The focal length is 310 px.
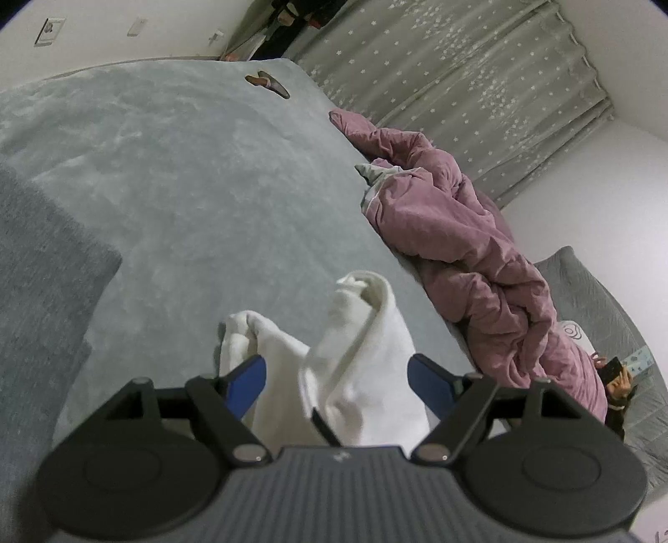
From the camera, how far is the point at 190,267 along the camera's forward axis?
0.214m

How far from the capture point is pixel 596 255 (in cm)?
177.5

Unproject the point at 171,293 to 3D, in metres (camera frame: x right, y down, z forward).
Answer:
(-0.115, 0.005, 0.187)

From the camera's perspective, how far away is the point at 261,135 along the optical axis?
0.459 meters

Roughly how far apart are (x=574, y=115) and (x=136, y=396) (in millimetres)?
3439

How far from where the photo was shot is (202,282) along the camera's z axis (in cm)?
21.6

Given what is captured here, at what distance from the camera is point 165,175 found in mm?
237

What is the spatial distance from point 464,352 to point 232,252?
504 millimetres

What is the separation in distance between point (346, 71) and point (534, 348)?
2302 mm

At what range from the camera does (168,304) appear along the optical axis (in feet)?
0.590

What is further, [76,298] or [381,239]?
[381,239]

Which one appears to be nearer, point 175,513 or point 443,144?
point 175,513

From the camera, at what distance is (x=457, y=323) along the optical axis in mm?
651

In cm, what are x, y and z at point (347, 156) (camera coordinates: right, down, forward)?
(1.5, -37.9, 84.2)

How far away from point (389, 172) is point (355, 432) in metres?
0.814

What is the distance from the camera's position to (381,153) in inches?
40.02

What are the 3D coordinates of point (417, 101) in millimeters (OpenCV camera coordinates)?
(597, -1471, 2095)

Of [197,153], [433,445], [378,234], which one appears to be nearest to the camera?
[433,445]

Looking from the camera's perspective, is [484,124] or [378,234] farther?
[484,124]

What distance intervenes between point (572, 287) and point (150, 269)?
2.264 m

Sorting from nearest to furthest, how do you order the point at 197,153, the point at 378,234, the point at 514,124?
1. the point at 197,153
2. the point at 378,234
3. the point at 514,124

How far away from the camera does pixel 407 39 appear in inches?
69.97

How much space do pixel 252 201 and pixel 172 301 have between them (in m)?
0.182
